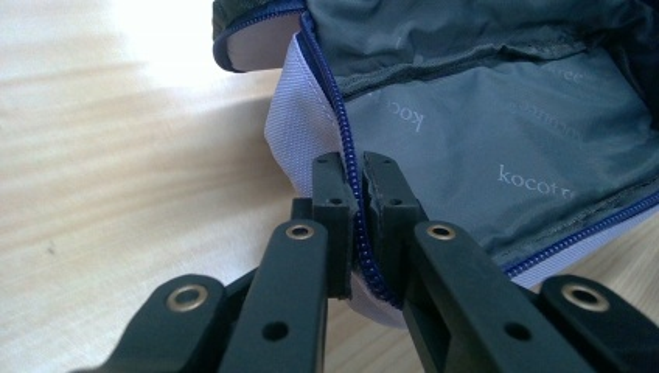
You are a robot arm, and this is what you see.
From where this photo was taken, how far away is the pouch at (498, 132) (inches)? 6
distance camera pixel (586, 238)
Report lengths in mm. 121
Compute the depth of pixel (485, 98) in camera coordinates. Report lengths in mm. 172
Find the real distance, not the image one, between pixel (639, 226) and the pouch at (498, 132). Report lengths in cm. 17
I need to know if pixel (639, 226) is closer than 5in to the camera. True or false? False
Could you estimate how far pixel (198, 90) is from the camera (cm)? 23
